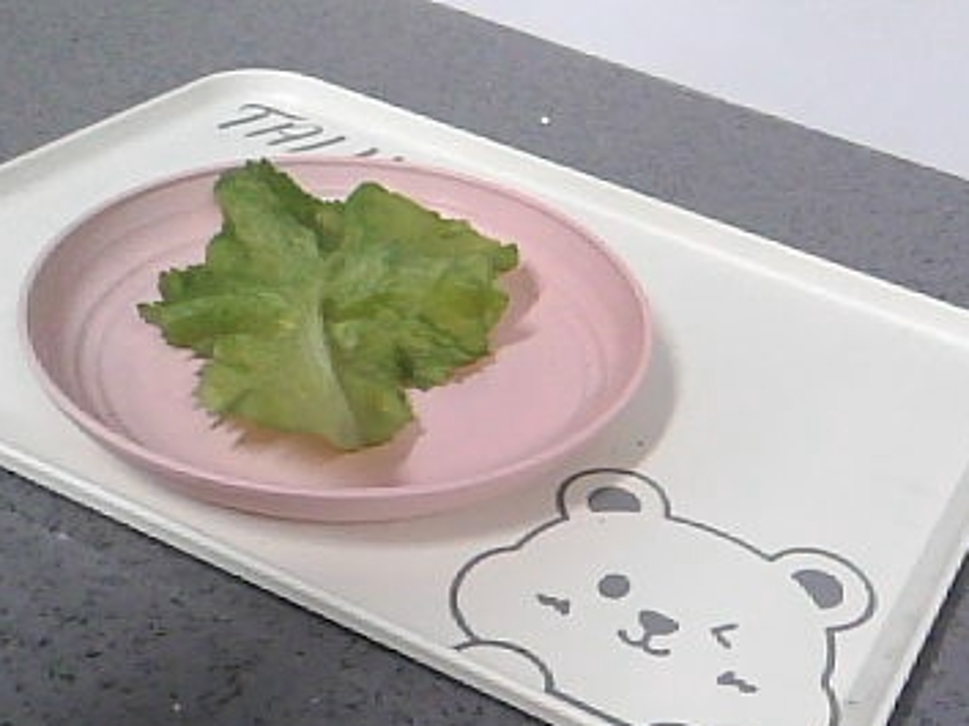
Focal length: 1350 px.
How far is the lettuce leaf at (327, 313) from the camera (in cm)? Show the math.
Actual size ≈ 9.6 cm
Edges: (205, 259), (458, 371)
Apparent size = √((458 − 205)² + (371 − 259)²) = 277 px
Depth = focal length × actual size ÷ apparent size = 1350 × 9.6 ÷ 277 = 46.8 cm
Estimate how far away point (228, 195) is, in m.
0.471
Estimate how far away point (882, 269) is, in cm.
57.8
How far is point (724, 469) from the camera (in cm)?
44.1
